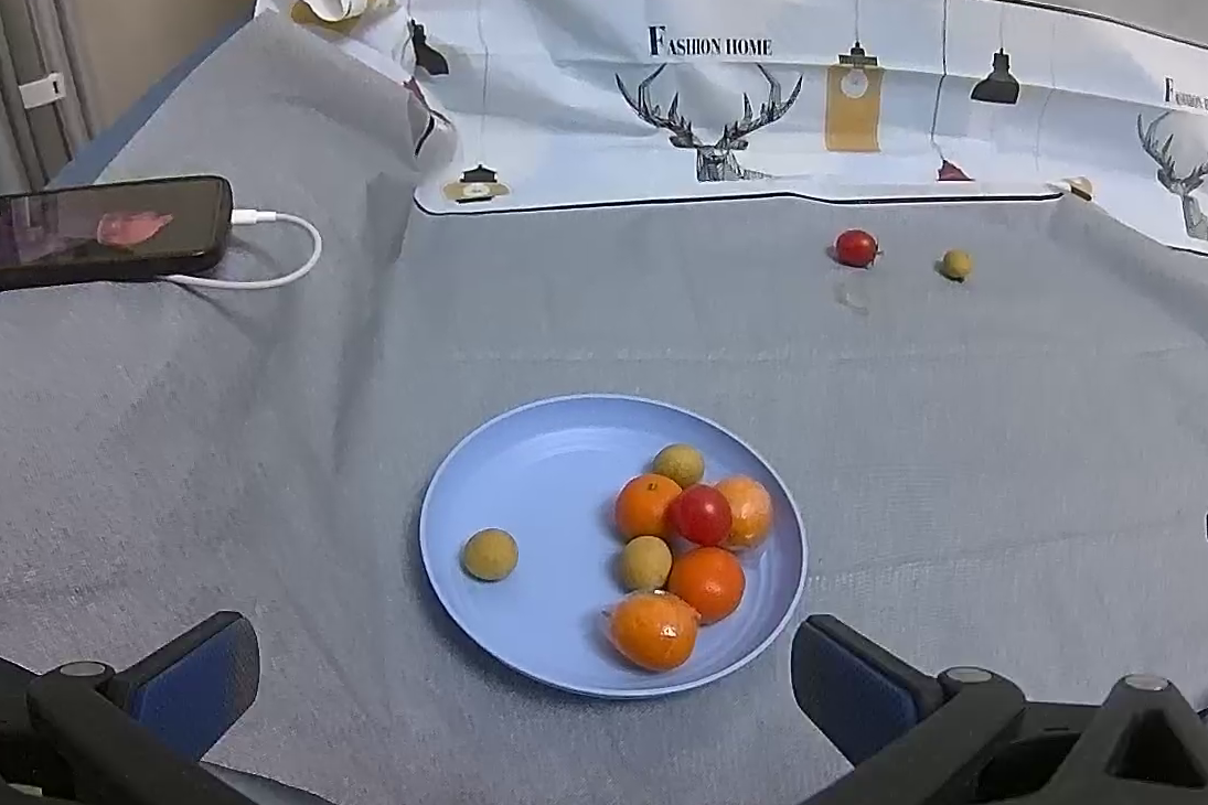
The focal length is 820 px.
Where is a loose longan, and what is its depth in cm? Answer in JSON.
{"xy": [954, 265], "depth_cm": 61.9}
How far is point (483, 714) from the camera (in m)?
0.354
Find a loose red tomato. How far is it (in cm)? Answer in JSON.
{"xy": [855, 246], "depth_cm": 62.5}
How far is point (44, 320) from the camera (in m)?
0.309
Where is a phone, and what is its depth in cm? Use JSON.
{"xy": [81, 235], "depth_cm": 34.2}
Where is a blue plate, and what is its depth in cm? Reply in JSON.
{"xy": [544, 458], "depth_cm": 46.5}
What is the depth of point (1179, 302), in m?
0.583
